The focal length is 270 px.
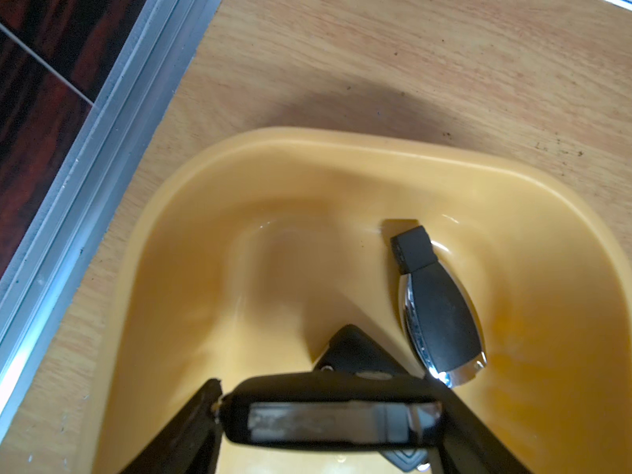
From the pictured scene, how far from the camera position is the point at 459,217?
13.0 centimetres

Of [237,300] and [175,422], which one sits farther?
[237,300]

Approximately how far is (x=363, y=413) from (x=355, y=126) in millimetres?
145

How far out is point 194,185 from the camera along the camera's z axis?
3.74 inches

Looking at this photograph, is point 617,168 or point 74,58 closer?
point 617,168

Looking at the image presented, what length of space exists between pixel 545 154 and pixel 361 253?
0.134 m

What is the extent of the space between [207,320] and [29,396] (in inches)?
3.98

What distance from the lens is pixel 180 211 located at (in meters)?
0.096

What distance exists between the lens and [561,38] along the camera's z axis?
0.599 ft

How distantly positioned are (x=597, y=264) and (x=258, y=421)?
125mm

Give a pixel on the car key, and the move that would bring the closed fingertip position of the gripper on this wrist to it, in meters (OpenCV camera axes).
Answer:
(322, 422), offset (0.001, -0.009, -0.031)

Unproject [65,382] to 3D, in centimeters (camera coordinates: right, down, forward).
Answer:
(-12.9, 7.0, 13.7)

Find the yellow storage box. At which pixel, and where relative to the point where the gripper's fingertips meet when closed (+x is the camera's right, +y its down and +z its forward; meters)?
(339, 140), offset (0.008, -0.085, 0.003)

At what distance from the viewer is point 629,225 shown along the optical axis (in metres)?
0.161

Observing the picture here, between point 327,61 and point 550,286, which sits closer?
point 550,286

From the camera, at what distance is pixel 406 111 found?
168 millimetres

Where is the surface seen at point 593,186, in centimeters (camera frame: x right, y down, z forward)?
(17.3, -2.9, 16.4)

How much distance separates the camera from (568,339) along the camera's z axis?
0.105 m

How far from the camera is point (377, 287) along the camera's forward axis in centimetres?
14.2
